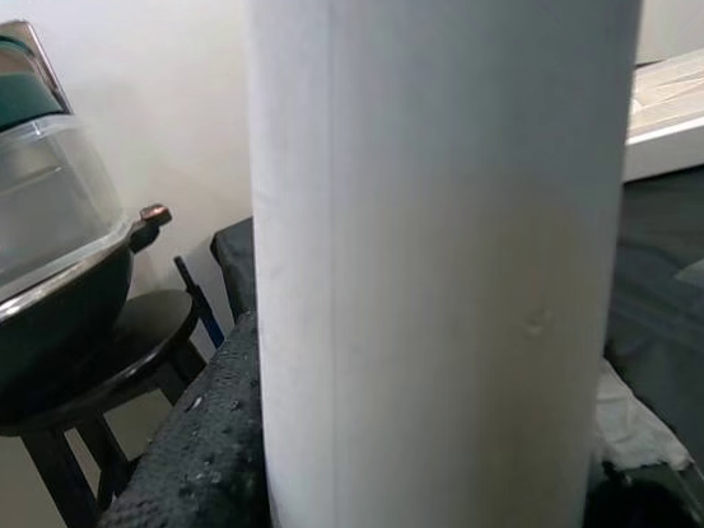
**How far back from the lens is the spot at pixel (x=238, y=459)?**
2.4 inches

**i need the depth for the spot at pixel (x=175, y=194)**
32.3 inches

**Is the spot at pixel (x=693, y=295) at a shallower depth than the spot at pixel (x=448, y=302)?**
nope

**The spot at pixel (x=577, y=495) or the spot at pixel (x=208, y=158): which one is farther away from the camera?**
the spot at pixel (x=208, y=158)

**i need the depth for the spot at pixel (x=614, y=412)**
2.6 inches

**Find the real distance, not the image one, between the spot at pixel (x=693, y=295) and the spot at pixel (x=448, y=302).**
10.2 inches

